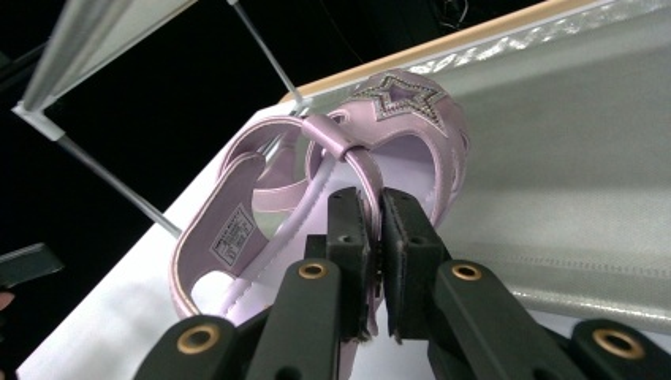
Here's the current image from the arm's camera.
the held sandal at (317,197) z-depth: 159 mm
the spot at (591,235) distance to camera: 160 mm
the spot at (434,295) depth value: 71 mm
